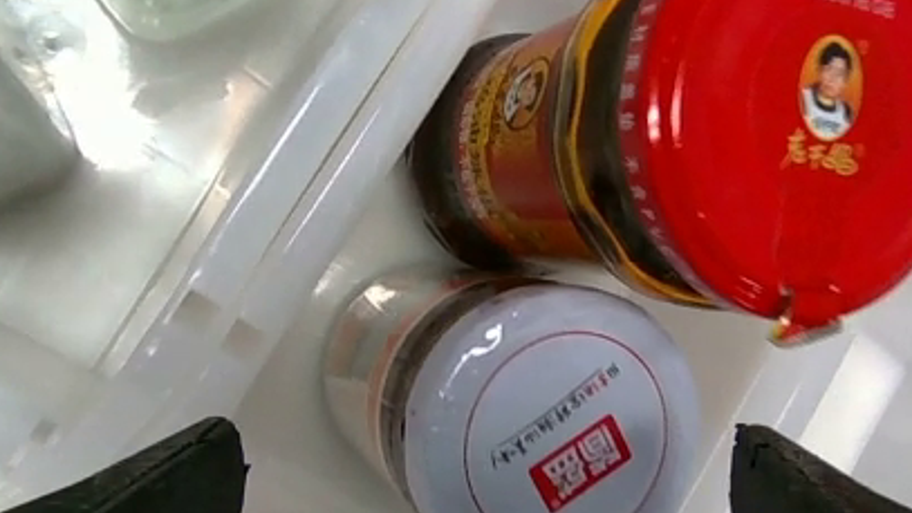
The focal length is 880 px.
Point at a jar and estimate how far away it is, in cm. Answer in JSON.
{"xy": [527, 411], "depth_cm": 16.6}
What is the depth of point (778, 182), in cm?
13.4
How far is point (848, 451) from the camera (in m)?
0.33
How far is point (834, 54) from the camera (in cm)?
13.4
